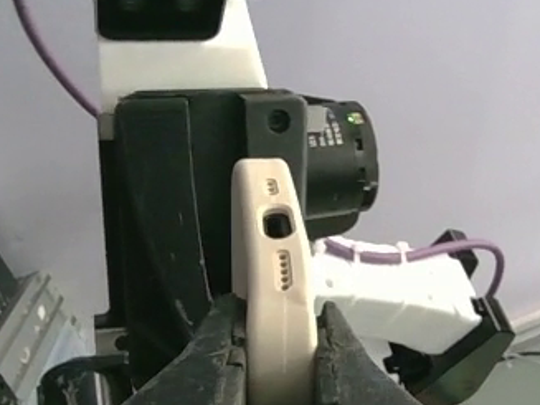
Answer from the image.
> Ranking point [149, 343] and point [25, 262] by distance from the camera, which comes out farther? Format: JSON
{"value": "point [25, 262]"}
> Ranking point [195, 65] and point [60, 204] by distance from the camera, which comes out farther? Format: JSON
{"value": "point [60, 204]"}
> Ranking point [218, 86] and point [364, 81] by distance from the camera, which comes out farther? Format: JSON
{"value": "point [364, 81]"}
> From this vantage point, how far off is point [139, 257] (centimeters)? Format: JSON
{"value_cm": 23}
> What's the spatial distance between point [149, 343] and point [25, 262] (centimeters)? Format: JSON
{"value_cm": 58}
